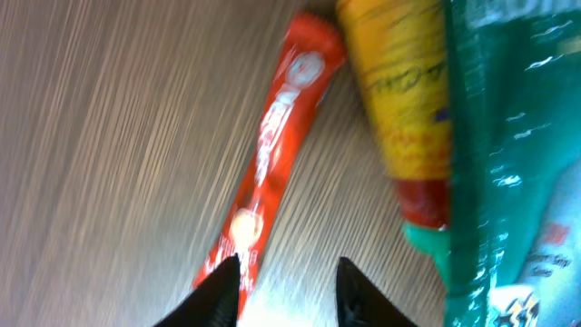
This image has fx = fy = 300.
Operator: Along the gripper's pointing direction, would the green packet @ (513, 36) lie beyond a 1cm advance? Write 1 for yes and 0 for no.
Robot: 1
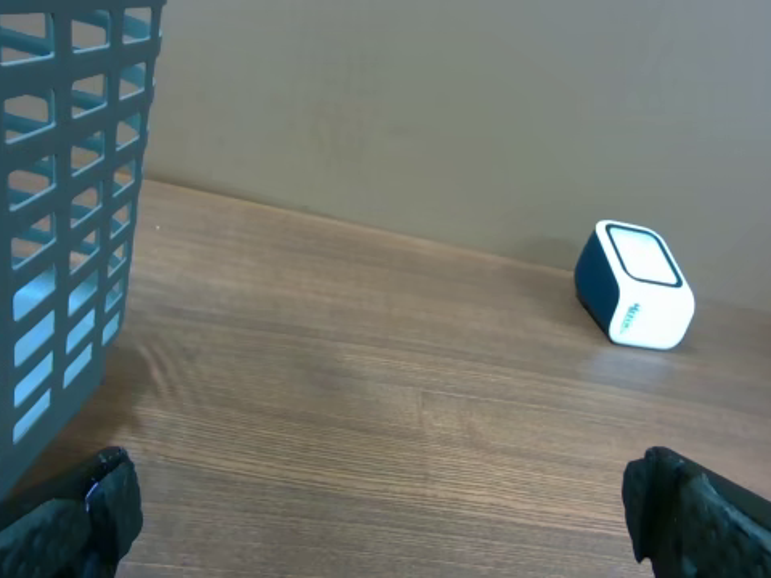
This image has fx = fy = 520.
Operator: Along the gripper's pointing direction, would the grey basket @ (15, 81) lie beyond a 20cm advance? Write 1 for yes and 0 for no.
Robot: 0
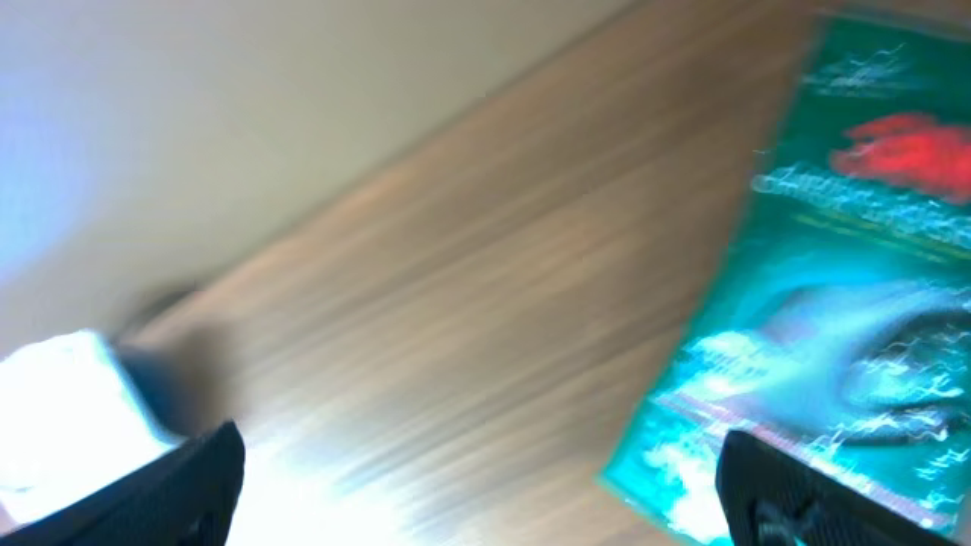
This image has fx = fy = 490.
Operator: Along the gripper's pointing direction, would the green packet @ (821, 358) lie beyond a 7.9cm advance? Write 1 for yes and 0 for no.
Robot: 1
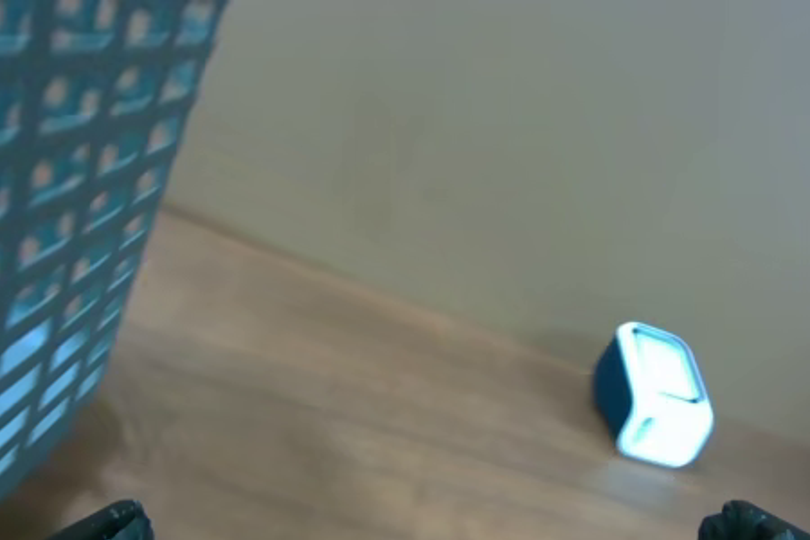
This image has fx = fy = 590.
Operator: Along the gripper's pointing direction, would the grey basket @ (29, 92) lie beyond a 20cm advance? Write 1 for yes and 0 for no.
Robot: 0
